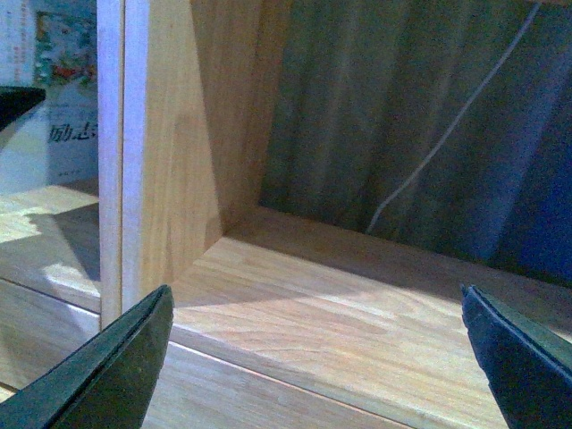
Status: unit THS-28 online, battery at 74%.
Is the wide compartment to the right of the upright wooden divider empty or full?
mostly empty
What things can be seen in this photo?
wooden shelving, a printed item with Chinese characters, a white cord, dark gripper fingers
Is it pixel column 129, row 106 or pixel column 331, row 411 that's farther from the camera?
pixel column 331, row 411
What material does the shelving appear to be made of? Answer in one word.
wood
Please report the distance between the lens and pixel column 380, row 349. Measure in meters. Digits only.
0.302
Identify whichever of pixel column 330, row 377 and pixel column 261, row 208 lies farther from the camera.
pixel column 261, row 208
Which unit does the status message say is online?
THS-28
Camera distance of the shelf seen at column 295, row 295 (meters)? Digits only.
0.357
